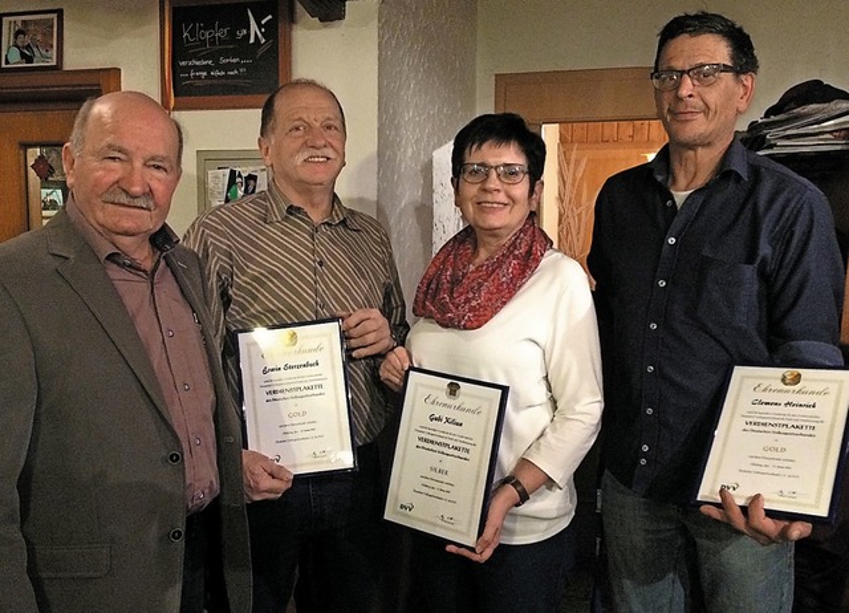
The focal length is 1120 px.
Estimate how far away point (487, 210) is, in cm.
202.6
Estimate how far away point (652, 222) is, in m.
2.03
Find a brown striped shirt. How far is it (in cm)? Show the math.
Position in the image: (300, 279)
Endpoints: (215, 207), (388, 404)
Size in pixels = √((388 − 215)² + (404 − 207)²) = 262 px
Real size ≈ 49.9 cm
Depth = focal length × real size ÷ size in pixels = 1120 × 49.9 ÷ 262 = 213.3 cm
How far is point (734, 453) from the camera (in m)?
1.83
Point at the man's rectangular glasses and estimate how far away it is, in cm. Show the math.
Position in the image: (693, 73)
Endpoints: (652, 81), (738, 68)
Size in pixels = √((738 − 652)² + (81 − 68)²) = 87 px
Real size ≈ 15.0 cm
Depth = focal length × real size ÷ size in pixels = 1120 × 15.0 ÷ 87 = 193.1 cm
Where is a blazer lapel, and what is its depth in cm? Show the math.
Position in the image: (101, 300)
Endpoints: (53, 220), (167, 417)
Size in pixels = √((167 − 53)² + (417 − 220)²) = 228 px
Real size ≈ 35.2 cm
Depth = focal length × real size ÷ size in pixels = 1120 × 35.2 ÷ 228 = 172.9 cm
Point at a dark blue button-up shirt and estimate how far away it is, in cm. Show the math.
Position in the image: (703, 304)
Endpoints: (624, 482), (770, 161)
Size in pixels = √((770 − 624)² + (482 − 161)²) = 353 px
Real size ≈ 61.6 cm
Depth = focal length × real size ÷ size in pixels = 1120 × 61.6 ÷ 353 = 195.4 cm
